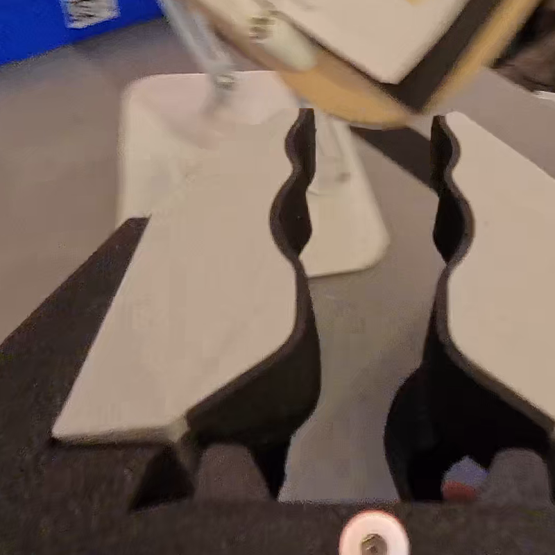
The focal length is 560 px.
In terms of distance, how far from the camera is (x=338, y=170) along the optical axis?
15.92 inches

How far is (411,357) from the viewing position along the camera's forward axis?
32.9 centimetres

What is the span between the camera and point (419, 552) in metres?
0.054

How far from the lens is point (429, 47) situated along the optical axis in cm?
18.9

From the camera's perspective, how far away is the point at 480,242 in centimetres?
8.4

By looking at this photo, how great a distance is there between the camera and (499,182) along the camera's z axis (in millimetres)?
94
